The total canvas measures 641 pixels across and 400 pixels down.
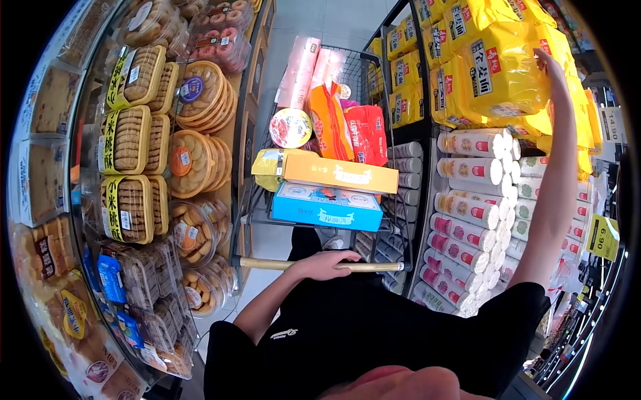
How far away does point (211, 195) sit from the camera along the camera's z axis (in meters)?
0.817

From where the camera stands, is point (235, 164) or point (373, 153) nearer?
point (373, 153)

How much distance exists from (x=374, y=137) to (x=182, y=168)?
620mm

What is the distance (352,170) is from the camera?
0.480m

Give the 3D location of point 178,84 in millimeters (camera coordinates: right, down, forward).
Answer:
(-412, -336, 415)

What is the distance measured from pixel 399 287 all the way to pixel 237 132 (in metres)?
0.998

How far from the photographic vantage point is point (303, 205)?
1.636 ft

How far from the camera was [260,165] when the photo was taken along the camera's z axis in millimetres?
565

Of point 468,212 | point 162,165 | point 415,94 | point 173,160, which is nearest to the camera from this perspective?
point 162,165

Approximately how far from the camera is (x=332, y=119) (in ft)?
1.655

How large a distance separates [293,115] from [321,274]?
46.5 centimetres

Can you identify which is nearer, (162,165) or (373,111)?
(162,165)

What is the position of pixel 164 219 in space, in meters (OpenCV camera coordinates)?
(-0.414, 0.051, 0.427)

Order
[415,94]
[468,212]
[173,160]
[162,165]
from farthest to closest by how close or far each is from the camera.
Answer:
[415,94], [173,160], [468,212], [162,165]

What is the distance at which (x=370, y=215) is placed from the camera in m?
0.502

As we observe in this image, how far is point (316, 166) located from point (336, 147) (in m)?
0.095

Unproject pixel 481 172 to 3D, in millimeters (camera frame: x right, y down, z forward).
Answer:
(427, -73, 412)

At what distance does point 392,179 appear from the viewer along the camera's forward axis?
47.9 cm

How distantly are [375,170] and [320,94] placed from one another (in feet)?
0.845

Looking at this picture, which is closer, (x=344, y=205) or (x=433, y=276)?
(x=344, y=205)

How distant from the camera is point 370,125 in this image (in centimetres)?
54.4

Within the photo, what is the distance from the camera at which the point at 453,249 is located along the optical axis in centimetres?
51.6

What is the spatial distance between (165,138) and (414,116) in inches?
35.73
